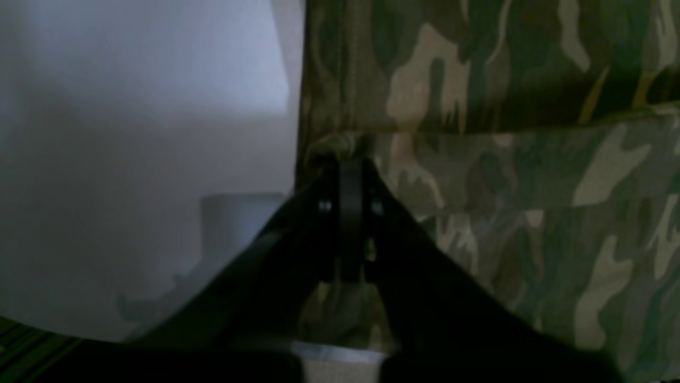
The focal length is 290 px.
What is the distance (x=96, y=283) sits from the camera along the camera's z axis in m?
0.17

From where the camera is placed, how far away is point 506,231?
0.14 meters

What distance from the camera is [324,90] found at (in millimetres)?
131

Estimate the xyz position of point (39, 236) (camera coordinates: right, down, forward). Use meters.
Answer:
(-0.186, 0.025, 0.171)

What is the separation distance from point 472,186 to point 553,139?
41 mm

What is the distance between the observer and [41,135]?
15.9cm

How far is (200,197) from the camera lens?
0.499 feet

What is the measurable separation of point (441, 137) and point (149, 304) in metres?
0.19

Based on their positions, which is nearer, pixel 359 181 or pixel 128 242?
pixel 359 181

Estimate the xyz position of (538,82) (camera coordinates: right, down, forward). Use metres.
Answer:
(0.085, -0.049, 0.126)

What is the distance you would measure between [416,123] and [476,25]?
0.155 ft

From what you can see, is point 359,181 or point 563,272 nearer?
point 359,181

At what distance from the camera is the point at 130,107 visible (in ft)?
0.49

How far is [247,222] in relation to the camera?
5.93 inches

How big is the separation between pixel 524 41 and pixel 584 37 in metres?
0.03

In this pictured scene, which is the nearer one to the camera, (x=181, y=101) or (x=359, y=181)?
(x=359, y=181)

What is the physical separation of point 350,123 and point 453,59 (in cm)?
5.2

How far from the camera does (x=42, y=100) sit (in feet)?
0.51

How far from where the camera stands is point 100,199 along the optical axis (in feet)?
0.53

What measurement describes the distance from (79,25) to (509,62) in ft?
0.69

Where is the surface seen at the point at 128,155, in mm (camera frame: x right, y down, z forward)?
(-117, -21, 154)
